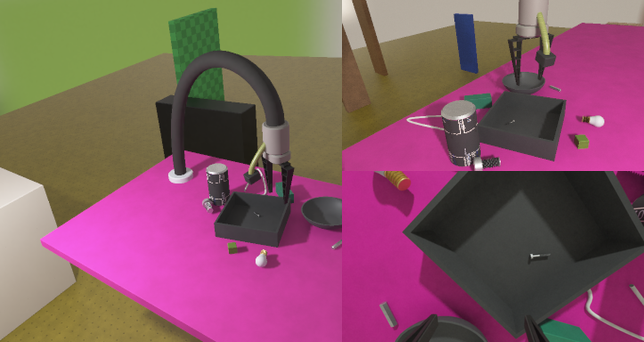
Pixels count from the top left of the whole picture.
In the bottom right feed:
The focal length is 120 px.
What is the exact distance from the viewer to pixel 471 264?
0.173 metres

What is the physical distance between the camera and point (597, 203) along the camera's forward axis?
0.445ft

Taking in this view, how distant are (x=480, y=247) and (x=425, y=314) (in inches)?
5.59

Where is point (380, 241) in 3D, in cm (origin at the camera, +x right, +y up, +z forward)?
(-15.1, 2.0, 16.7)

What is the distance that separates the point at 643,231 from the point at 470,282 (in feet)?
0.594

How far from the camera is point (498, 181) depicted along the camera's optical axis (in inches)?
5.76

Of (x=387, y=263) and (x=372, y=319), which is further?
(x=372, y=319)

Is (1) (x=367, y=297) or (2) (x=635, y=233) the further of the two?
(1) (x=367, y=297)

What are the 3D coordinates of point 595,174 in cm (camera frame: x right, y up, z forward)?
(9.4, 7.5, 11.4)

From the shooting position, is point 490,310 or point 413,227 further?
point 490,310

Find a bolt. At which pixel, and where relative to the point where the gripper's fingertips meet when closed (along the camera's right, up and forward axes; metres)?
[536, 255], offset (0.067, 0.046, 0.076)

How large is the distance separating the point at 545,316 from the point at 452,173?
19.9 centimetres

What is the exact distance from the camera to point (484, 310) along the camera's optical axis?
197mm

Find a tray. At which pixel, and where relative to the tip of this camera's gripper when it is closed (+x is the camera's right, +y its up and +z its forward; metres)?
(521, 223), offset (0.045, 0.088, 0.070)

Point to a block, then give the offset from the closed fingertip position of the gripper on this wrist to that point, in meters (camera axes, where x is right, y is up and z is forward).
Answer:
[562,331], offset (0.109, -0.063, 0.091)

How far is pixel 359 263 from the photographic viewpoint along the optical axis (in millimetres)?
175

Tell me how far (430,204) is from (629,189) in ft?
0.753

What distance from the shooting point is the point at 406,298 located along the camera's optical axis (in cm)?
19.0

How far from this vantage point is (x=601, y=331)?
0.687 ft

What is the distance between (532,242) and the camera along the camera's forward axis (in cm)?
16.6
